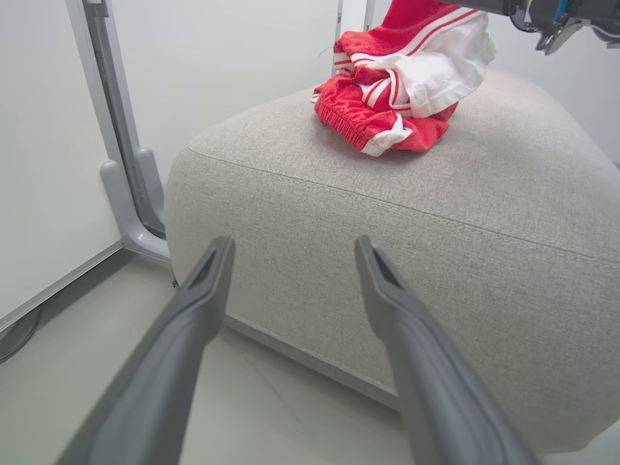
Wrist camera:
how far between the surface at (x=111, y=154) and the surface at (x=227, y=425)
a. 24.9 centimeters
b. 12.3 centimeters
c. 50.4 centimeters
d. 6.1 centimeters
c
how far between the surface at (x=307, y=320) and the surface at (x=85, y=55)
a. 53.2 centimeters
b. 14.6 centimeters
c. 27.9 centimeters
a
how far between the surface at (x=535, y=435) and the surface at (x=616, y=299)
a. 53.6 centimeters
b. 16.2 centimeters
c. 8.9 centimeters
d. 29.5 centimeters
b
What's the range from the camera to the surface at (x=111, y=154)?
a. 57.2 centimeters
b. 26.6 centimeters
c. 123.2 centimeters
a
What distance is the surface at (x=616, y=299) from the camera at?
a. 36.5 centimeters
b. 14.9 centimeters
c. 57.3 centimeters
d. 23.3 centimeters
d
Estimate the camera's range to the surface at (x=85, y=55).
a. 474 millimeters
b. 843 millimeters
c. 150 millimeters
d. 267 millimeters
a
